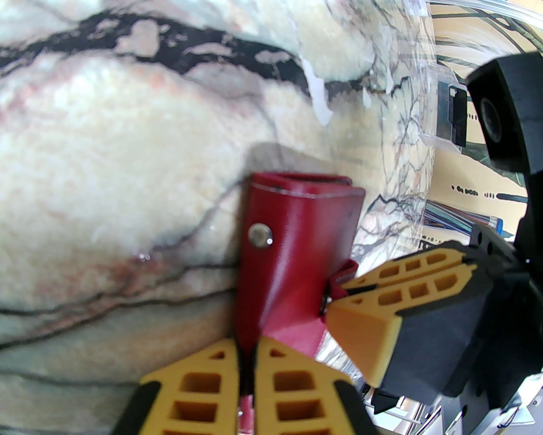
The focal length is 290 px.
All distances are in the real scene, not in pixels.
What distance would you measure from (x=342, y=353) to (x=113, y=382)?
242 mm

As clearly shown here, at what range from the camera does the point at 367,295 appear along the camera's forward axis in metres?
0.100

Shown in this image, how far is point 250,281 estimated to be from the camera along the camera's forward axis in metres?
0.082

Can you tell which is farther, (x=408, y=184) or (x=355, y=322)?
(x=408, y=184)

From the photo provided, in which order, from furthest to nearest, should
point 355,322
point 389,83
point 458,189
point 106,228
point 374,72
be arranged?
point 458,189 > point 389,83 > point 374,72 > point 355,322 > point 106,228

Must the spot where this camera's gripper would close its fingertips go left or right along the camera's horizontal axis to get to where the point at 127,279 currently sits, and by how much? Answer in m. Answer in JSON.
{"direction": "left", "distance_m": 0.021}

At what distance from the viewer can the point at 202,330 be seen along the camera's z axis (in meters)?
0.080

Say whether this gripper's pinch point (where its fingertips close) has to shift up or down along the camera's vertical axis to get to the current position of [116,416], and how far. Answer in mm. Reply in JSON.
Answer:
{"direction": "down", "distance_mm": 17}

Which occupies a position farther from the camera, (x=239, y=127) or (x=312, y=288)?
(x=312, y=288)

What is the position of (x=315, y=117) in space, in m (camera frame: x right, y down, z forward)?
(0.026, -0.034, 0.100)

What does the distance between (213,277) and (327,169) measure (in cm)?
6.8

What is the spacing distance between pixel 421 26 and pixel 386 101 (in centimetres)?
28.5

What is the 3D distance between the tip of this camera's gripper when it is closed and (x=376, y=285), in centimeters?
6.3

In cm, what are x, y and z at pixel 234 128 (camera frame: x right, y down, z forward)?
(-0.3, -2.1, 7.2)

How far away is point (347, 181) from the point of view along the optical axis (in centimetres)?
11.7

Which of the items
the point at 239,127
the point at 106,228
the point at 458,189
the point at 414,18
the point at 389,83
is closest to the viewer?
the point at 106,228

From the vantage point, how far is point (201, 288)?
7.6 cm

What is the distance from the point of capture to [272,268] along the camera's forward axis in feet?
0.258

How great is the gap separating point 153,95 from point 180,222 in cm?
3.0

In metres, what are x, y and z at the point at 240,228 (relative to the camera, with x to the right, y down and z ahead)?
(-0.002, 0.006, 0.083)

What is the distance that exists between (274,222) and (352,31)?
0.109 m

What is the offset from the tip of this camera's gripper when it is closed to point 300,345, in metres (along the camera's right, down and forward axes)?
(0.031, 0.017, 0.026)

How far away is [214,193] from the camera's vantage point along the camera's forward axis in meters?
0.072

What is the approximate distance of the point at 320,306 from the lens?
0.119 meters

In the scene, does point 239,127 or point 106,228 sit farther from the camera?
point 239,127

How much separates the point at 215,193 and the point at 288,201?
19mm

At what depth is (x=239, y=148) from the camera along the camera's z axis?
0.075 meters
